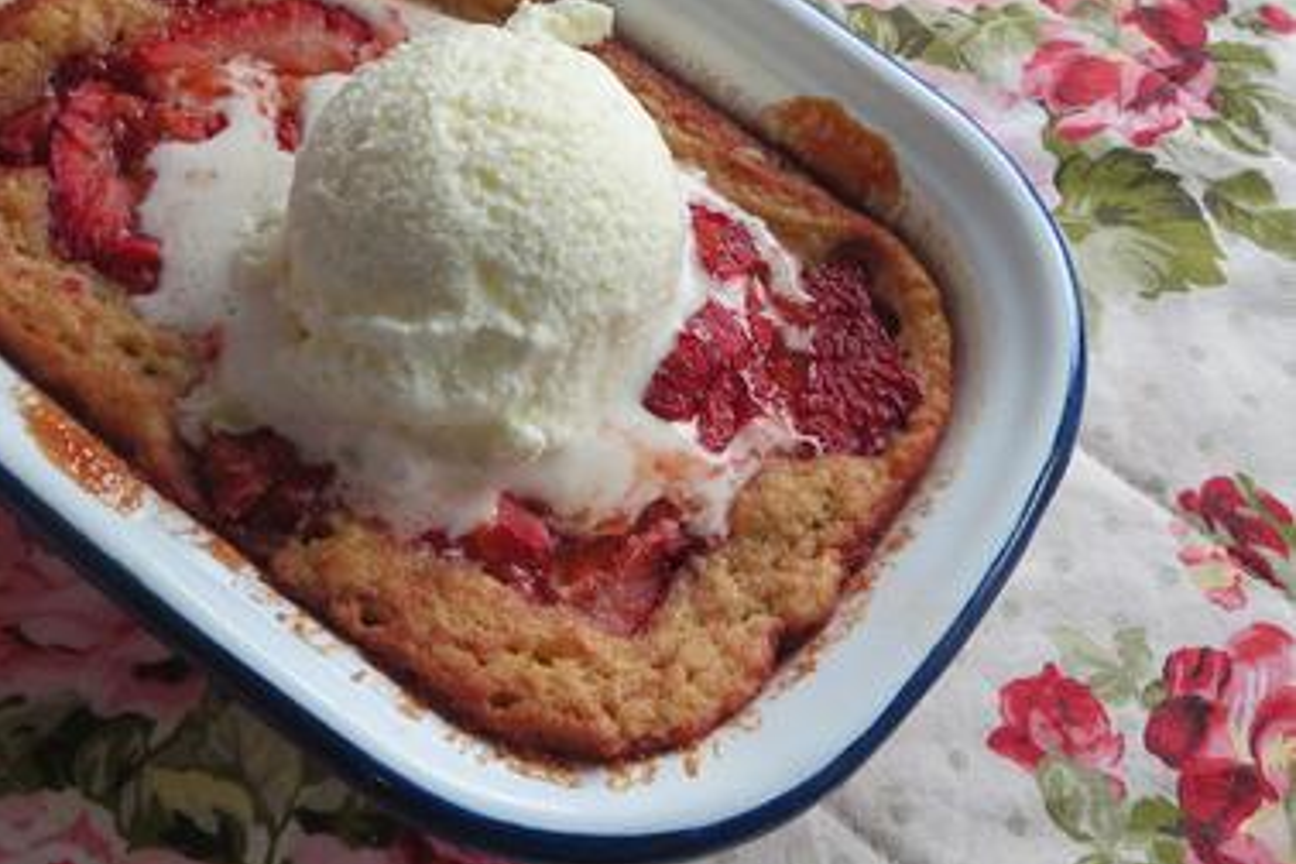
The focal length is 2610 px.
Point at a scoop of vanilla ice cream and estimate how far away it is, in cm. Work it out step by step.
Pixel: (481, 238)
Opposite edges: (423, 437), (557, 5)
Size in the image = sqrt((557 - 423)^2 + (437 - 5)^2) = 452 px
Physical size: about 5.7 cm
Distance = focal length * physical size / size in the image = 2610 * 5.7 / 452 = 32.9 cm
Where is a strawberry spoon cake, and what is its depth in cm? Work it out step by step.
Pixel: (430, 289)
Opposite edges: (8, 1), (852, 577)
Size in the image = sqrt((852 - 8)^2 + (577 - 1)^2) = 1022 px
Physical size: about 13.2 cm
Distance = focal length * physical size / size in the image = 2610 * 13.2 / 1022 = 33.7 cm
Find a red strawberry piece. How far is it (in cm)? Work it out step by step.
Pixel: (262, 39)
Opposite edges: (135, 49), (372, 32)
Size in the image = sqrt((372 - 135)^2 + (49 - 32)^2) = 238 px
Physical size: about 3.3 cm
Distance = focal length * physical size / size in the image = 2610 * 3.3 / 238 = 36.2 cm
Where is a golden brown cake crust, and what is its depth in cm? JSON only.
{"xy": [372, 567], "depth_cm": 32.3}
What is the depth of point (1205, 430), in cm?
38.3
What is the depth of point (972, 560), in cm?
31.9
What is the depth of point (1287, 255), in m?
0.401
